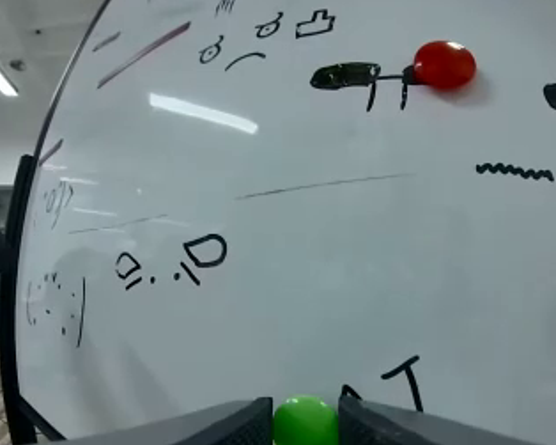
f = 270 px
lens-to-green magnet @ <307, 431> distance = 88 millimeters
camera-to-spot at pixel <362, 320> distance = 100 millimeters
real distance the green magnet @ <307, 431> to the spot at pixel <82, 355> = 187 millimeters
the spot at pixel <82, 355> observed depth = 171 millimeters
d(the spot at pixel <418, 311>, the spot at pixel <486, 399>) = 46 millimeters
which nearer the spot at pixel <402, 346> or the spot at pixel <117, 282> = the spot at pixel <402, 346>
